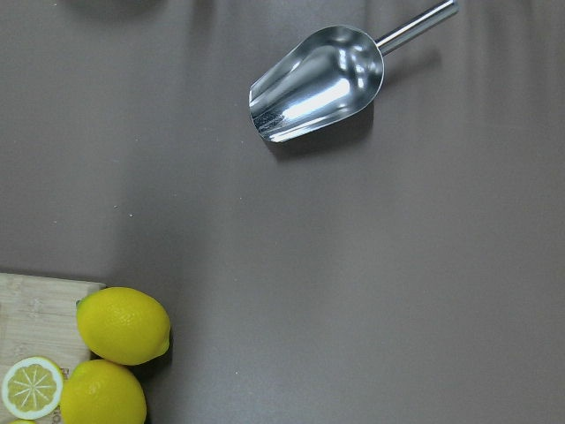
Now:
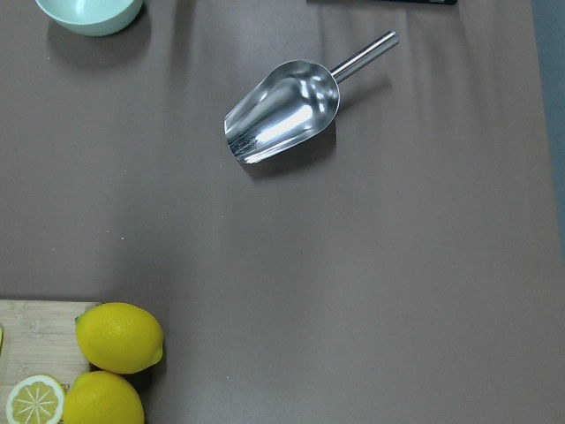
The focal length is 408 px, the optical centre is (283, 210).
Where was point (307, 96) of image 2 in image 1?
[345, 69]
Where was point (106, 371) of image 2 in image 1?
[107, 360]
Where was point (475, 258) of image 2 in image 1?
[516, 265]
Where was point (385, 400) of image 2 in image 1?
[403, 410]
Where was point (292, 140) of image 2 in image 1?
[324, 118]
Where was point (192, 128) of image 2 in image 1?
[213, 96]
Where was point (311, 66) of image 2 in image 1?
[352, 34]
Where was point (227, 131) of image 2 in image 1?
[252, 103]
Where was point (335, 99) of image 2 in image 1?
[378, 74]
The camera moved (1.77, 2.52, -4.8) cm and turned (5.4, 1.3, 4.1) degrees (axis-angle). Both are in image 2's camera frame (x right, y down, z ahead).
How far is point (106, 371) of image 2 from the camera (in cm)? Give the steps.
Same point in image 1: (107, 360)
Lens distortion: small
Corrected for the turn = (107, 360) rotated by (-5.4, -1.3, -4.1) degrees = (101, 421)
Parallax in y = 421 - 371 = 50 px
Pixels from centre = 421 - 210 = 211 px
Depth = (focal length * move down - pixels from centre * move ahead) / parallax = (408 * 2.52 - 211 * (-4.8)) / 50 = (1028.16 - (-1012.8)) / 50 = 2040.96 / 50 = 40.8 cm
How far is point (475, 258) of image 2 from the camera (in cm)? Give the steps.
Same point in image 1: (516, 265)
Lens distortion: small
Corrected for the turn = (516, 265) rotated by (-5.4, -1.3, -4.1) degrees = (512, 287)
Parallax in x = 512 - 475 = 37 px
Pixels from centre = 512 - 283 = 229 px
Depth = (focal length * move right - pixels from centre * move ahead) / parallax = (408 * 1.77 - 229 * (-4.8)) / 37 = (722.16 - (-1099.2)) / 37 = 1821.36 / 37 = 49.2 cm
